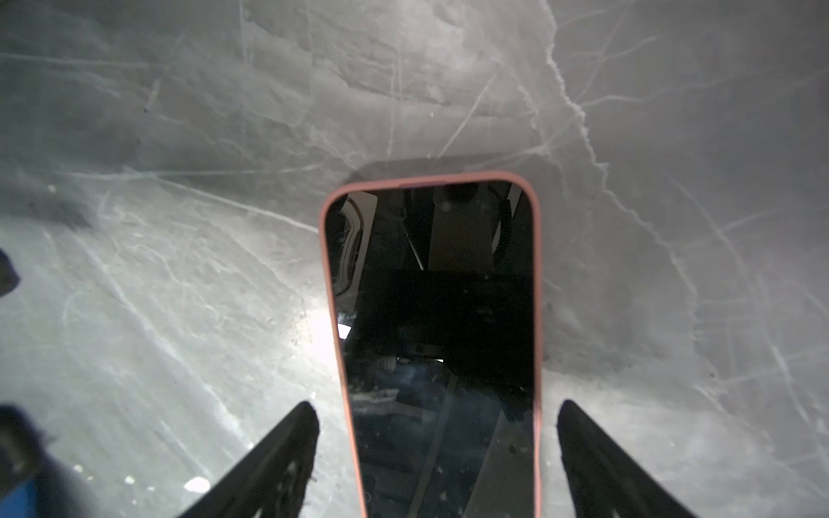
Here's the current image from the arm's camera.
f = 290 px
Along the gripper's pointing direction, the pink phone case at (431, 179) lies ahead of the fingertips by 43 mm.
To aim the arm at the pink phone case at (431, 179), jog it 1 mm to the right and 62 mm up.
